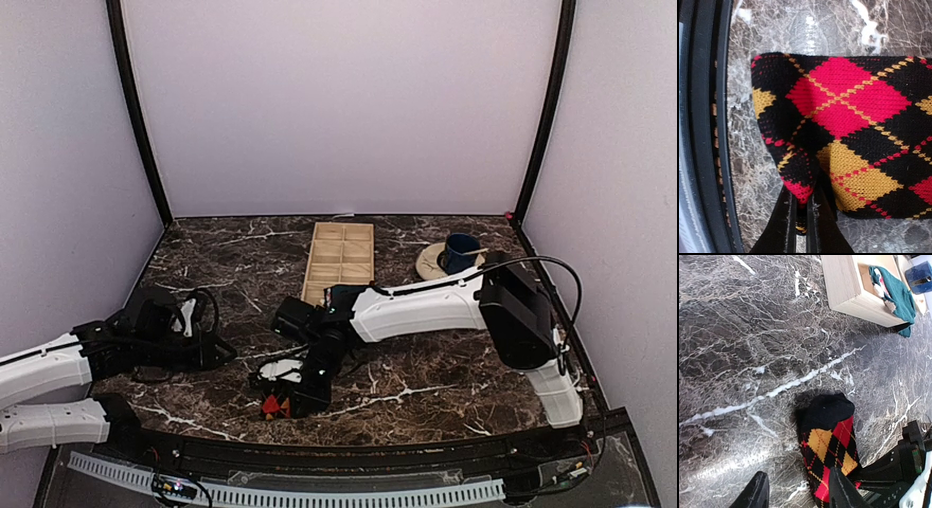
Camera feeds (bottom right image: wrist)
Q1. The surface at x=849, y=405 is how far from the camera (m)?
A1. ~0.215 metres

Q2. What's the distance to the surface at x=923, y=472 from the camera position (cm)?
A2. ~13.2 centimetres

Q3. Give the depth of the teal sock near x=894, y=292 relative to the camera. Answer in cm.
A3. ~21.7 centimetres

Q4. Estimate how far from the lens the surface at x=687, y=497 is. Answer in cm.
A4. ~10.9 centimetres

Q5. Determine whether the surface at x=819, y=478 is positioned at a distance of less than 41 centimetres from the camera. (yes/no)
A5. Yes

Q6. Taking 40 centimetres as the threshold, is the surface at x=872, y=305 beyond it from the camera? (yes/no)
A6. No

